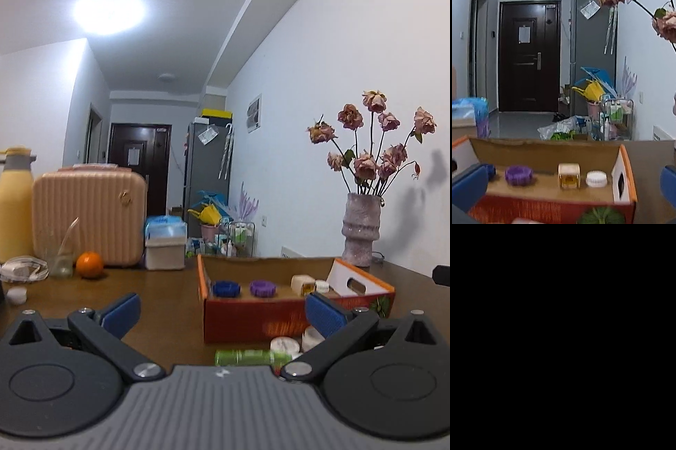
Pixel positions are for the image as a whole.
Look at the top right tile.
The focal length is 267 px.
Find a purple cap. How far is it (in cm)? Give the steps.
Pixel: (520, 175)
Endpoints: (504, 176), (533, 176)
Size in pixels = 533 − 504 = 29 px
Physical size ≈ 5.4 cm
Depth = focal length × physical size ÷ size in pixels = 267 × 5.4 ÷ 29 = 49.7 cm
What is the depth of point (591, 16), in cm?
307.1
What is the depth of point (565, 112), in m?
4.32
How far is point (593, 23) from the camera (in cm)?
308.5
